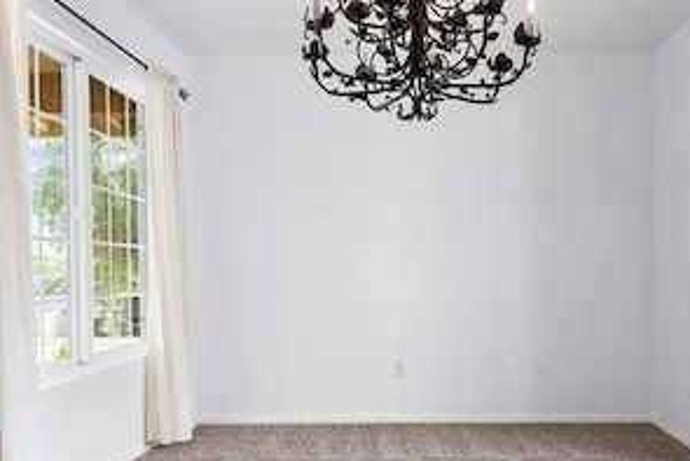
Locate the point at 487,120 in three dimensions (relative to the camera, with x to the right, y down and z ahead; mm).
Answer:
(1007, -757, 5000)

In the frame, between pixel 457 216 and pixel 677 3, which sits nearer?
pixel 677 3

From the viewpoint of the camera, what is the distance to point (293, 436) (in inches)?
182

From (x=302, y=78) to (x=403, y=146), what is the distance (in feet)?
2.77

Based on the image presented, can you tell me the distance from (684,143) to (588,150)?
0.71m

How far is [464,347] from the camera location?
16.4 feet

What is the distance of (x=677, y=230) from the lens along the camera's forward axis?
4.42 meters

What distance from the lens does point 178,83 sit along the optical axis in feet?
16.2

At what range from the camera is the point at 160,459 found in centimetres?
412

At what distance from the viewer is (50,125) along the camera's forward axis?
140 inches

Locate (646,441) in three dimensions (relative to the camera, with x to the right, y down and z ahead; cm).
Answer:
(188, 131, 426)

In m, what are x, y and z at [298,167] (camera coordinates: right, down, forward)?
(-0.31, -0.43, 5.14)

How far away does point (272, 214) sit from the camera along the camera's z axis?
5.16 metres

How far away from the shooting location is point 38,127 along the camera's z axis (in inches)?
137

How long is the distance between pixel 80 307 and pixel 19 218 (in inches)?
41.2

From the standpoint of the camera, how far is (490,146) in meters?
5.00

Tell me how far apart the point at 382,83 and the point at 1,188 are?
1422 millimetres

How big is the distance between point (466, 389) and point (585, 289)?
110 centimetres

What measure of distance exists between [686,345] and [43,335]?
141 inches

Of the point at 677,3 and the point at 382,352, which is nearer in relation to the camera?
the point at 677,3
